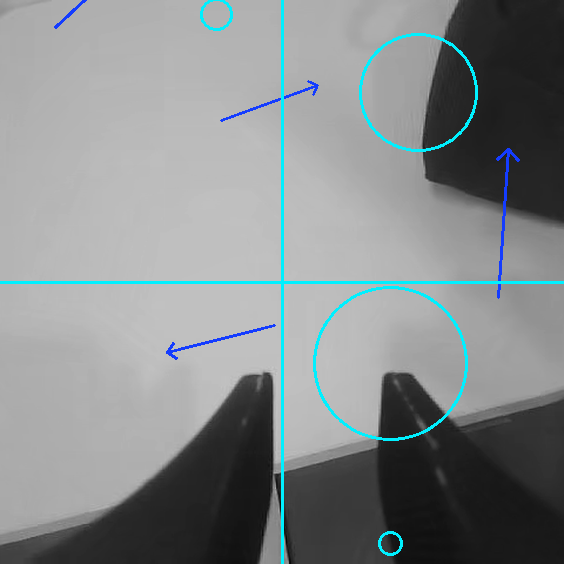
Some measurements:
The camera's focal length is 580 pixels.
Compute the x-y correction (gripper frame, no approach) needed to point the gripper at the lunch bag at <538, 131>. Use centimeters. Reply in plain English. Needs 14 cm right and 2 cm up to point at the lunch bag at <538, 131>.
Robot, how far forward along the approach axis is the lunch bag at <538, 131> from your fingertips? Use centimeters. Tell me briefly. Approx. 29 cm.
